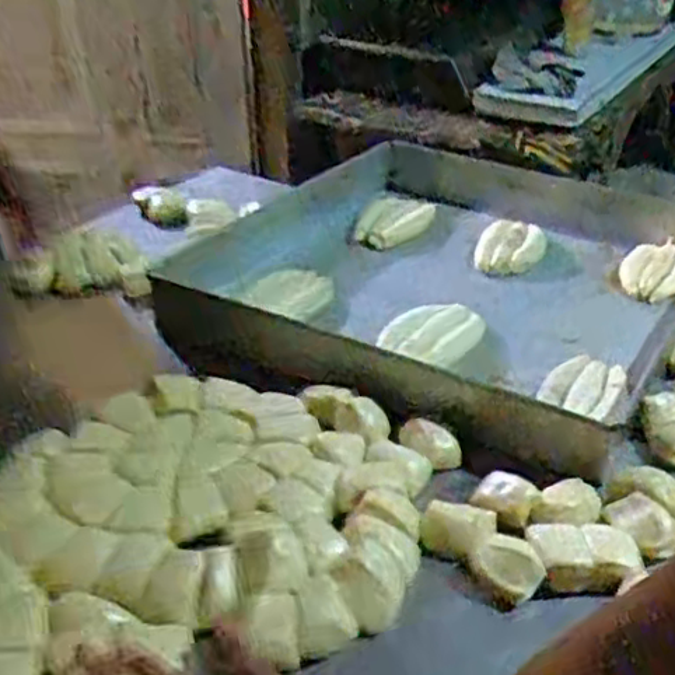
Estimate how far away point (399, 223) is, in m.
1.022
